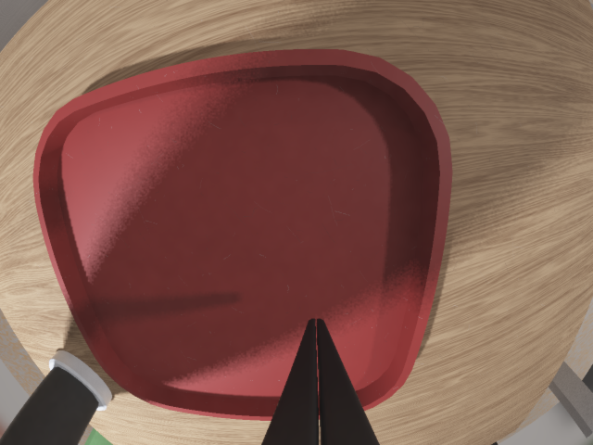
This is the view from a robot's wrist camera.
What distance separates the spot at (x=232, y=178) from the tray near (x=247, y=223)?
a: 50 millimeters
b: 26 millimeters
b
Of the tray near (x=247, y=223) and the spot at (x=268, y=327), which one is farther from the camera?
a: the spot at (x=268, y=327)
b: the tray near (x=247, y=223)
a
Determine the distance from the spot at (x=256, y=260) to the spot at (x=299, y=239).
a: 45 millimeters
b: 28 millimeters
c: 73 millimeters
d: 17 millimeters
b
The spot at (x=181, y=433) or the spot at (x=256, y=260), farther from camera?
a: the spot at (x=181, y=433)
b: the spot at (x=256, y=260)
a
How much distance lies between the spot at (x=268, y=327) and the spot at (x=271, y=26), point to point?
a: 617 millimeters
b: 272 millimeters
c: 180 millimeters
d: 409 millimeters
c
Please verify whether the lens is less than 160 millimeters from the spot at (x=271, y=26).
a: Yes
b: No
a
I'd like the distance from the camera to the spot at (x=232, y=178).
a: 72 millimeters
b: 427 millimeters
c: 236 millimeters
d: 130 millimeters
d
